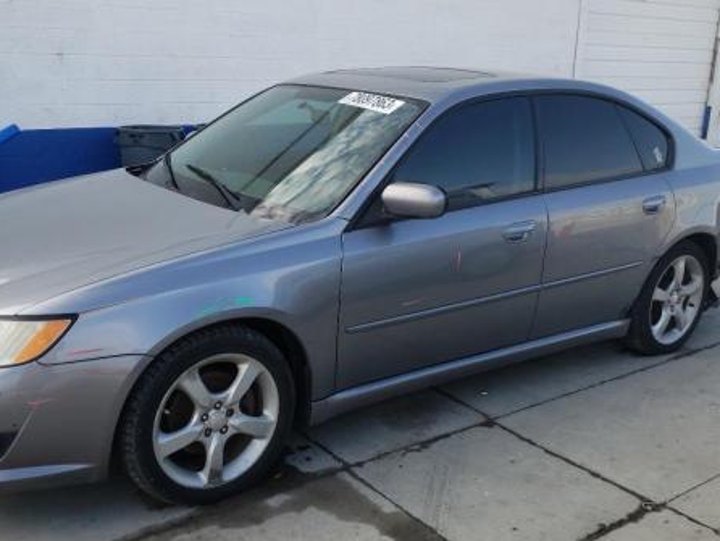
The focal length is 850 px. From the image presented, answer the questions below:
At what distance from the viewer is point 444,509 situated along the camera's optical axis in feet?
10.6

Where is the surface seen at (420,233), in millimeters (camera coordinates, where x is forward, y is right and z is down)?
(3527, 247, -152)

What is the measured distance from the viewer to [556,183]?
410 centimetres

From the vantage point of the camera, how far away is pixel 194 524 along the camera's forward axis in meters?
3.03

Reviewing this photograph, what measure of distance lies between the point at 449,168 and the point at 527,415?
1.26 metres

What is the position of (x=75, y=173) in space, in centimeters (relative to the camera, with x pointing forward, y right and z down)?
(748, -254, -87)

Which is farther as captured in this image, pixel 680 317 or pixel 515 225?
pixel 680 317

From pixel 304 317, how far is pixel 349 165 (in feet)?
2.34

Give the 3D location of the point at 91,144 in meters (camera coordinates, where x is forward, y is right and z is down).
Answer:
(7.50, -2.40, -1.12)

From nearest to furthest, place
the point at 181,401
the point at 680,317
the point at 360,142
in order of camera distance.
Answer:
the point at 181,401, the point at 360,142, the point at 680,317

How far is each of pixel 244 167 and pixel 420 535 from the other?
1.76m

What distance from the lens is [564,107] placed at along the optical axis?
4.25m

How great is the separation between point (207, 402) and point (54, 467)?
569 millimetres

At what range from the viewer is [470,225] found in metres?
3.70

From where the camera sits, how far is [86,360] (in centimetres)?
269

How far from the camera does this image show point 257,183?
363 cm

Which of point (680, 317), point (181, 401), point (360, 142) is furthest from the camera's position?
point (680, 317)

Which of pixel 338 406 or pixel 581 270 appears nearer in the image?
pixel 338 406

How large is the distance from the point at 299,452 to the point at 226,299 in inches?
37.4

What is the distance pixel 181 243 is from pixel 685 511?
85.9 inches

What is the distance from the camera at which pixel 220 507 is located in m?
3.15

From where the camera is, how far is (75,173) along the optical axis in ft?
24.6
